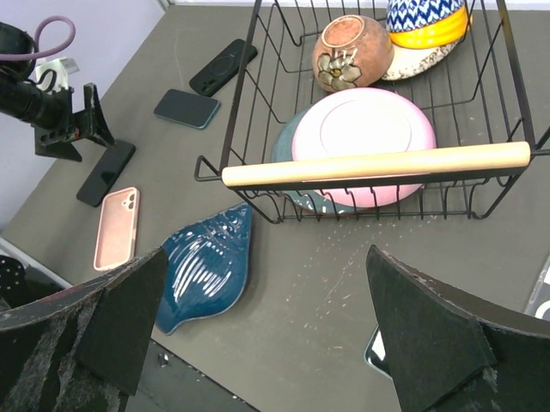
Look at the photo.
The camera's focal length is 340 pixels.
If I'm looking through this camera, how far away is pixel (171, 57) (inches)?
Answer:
Approx. 31.2 in.
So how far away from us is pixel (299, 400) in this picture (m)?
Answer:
Approx. 0.395 m.
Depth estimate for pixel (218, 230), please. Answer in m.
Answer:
Approx. 0.500 m.
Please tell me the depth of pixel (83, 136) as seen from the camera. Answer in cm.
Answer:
Approx. 56.0 cm.
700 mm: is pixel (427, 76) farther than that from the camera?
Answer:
No.
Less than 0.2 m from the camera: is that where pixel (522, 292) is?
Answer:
No.
